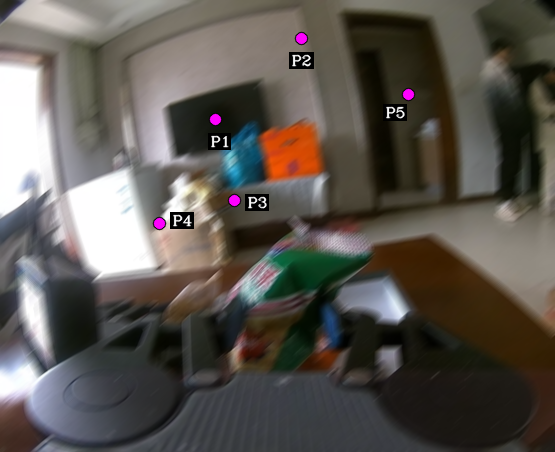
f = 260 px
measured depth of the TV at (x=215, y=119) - 2.13 metres
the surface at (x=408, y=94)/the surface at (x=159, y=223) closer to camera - the surface at (x=159, y=223)
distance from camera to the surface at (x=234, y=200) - 1.87 metres
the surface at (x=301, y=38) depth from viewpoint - 1.91 metres
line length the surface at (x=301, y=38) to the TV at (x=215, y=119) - 1.15 metres
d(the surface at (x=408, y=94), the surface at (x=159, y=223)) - 3.68 metres
